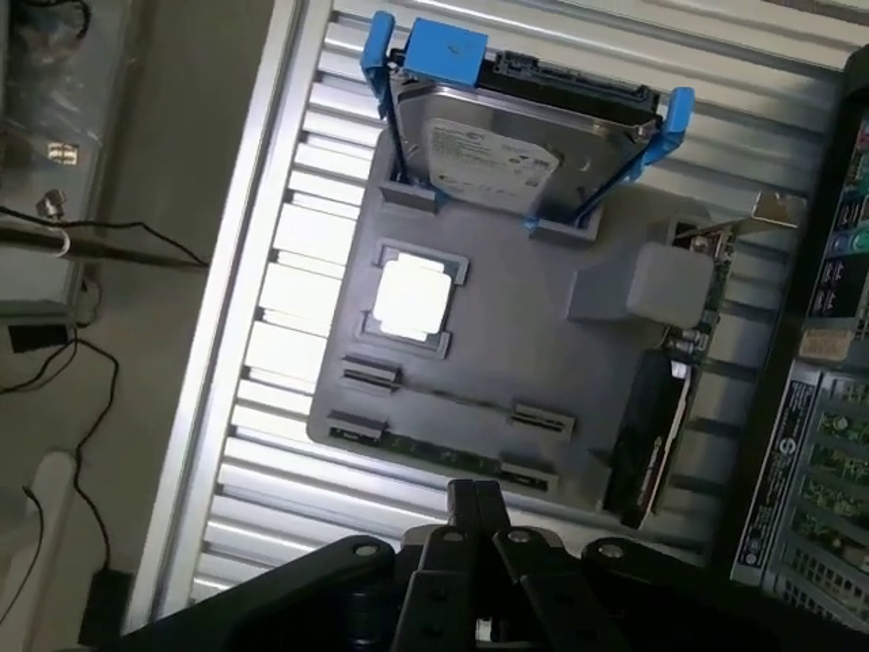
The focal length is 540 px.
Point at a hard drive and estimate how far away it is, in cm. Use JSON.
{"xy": [518, 135], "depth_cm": 21.2}
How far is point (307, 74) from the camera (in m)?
0.347
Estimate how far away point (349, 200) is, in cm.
34.8
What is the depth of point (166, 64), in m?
1.194
